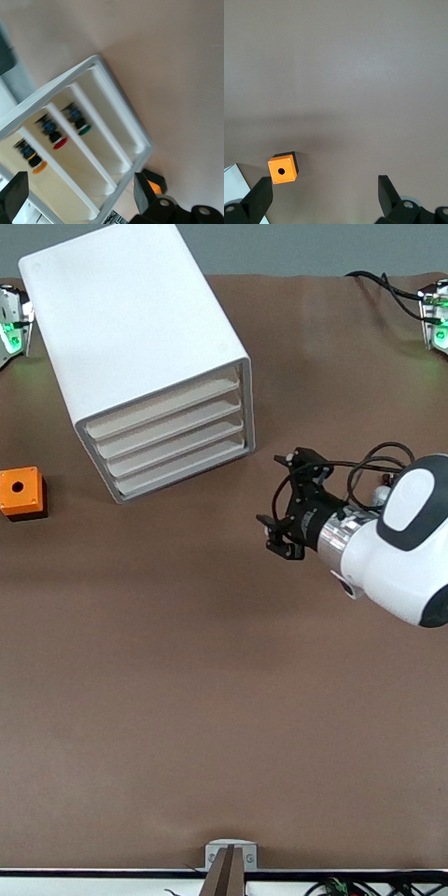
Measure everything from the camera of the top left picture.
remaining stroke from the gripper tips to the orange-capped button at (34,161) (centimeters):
21.3
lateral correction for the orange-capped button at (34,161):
left
